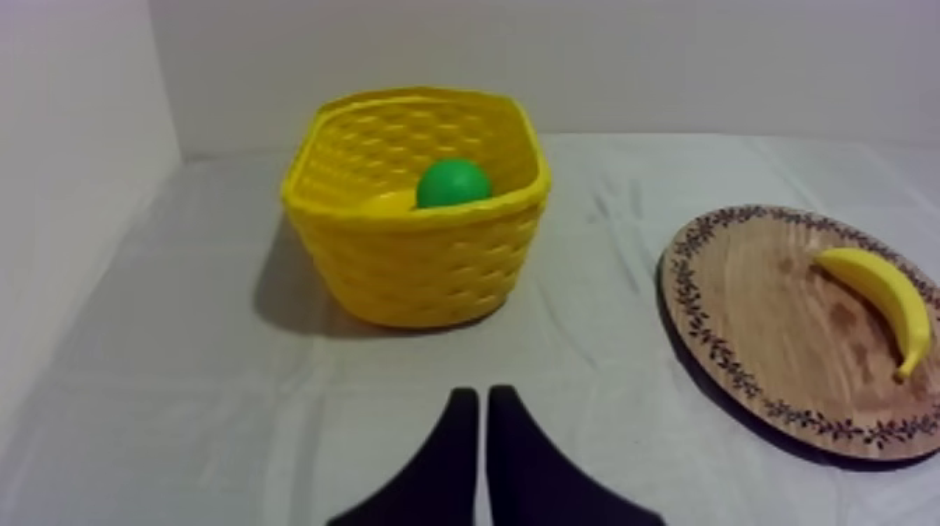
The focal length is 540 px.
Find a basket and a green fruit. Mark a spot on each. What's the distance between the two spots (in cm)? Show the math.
Basket: pixel (418, 259), depth ~ 35.7 cm
Green fruit: pixel (455, 183), depth ~ 47.5 cm
Offset across the image ~ 7.2 cm
Depth offset = 47.5 - 35.7 = 11.8 cm
Straight-line distance = sqrt(offset across the image**2 + depth offset**2) = sqrt(7.2**2 + 11.8**2) = 13.8 cm
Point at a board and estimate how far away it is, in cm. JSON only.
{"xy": [763, 315], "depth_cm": 40.4}
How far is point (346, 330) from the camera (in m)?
0.419
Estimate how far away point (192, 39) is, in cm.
58.2
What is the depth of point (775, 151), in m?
0.662
